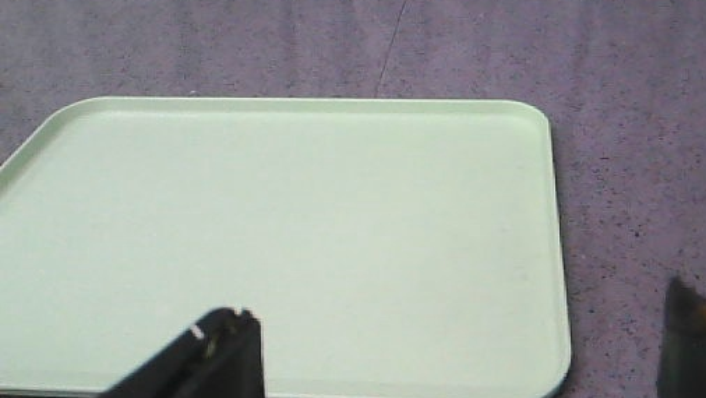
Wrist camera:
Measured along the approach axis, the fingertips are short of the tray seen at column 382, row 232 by 28.4cm.
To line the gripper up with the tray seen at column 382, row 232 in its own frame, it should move 4.2cm left and 11.7cm down.
